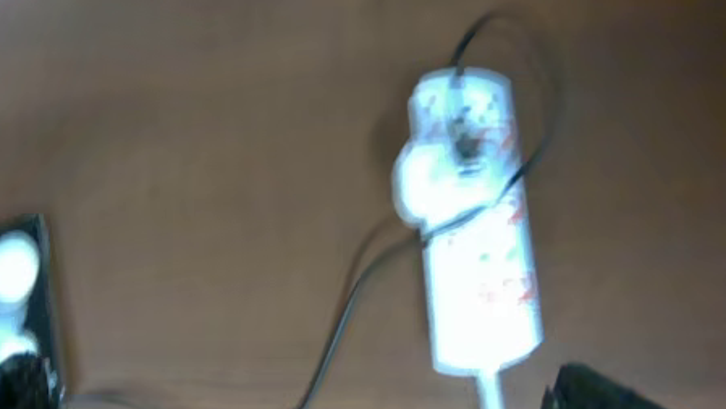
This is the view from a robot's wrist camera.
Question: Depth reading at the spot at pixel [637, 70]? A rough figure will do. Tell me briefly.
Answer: Maybe 43 cm.

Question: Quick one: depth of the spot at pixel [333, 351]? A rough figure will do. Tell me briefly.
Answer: Roughly 40 cm.

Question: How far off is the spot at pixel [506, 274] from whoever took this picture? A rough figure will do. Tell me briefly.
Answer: Roughly 38 cm.

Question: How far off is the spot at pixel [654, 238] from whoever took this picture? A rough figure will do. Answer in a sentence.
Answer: Its depth is about 40 cm.

